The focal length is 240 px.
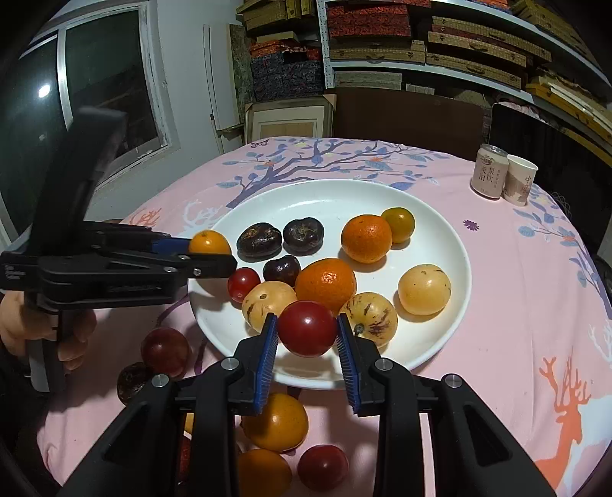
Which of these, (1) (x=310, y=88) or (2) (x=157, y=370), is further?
(1) (x=310, y=88)

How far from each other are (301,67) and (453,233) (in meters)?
1.524

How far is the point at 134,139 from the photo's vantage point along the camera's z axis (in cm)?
94.6

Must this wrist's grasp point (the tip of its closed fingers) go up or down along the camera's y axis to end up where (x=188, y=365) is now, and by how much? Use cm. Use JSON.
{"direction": "down", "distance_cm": 4.9}

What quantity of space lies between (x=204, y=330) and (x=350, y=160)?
0.430 m

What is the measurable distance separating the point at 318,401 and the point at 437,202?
31.8 centimetres

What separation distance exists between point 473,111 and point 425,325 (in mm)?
1249

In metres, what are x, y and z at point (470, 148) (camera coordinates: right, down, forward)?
(0.837, -0.577, 0.898)

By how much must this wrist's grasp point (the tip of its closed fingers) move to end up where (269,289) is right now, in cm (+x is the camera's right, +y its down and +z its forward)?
(-2.8, -1.6, 3.3)

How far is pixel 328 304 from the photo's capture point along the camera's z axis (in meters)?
0.158

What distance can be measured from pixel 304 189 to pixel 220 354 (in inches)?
8.71

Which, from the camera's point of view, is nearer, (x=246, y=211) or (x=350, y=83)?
(x=246, y=211)

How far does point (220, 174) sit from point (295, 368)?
1.444 feet

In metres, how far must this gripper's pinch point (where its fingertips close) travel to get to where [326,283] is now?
0.038

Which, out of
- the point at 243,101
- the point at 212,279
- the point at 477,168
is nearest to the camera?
the point at 212,279

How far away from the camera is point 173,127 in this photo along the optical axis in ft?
3.494

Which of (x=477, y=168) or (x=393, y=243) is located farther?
(x=477, y=168)

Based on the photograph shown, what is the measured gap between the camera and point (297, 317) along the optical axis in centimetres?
10.8

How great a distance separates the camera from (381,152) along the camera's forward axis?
1.563 ft

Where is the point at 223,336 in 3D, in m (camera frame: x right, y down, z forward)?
(-0.060, 0.054, 0.153)

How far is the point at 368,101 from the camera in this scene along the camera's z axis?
3.407ft

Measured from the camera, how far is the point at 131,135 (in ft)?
3.015

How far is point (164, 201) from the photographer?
1.253 ft

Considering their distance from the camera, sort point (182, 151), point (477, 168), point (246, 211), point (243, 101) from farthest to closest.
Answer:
point (243, 101)
point (182, 151)
point (477, 168)
point (246, 211)

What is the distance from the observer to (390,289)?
0.196 meters

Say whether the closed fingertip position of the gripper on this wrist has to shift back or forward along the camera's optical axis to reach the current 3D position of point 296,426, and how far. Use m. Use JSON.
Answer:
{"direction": "back", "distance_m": 0.025}

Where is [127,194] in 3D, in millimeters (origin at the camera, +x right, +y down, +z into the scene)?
(-981, -358, 968)
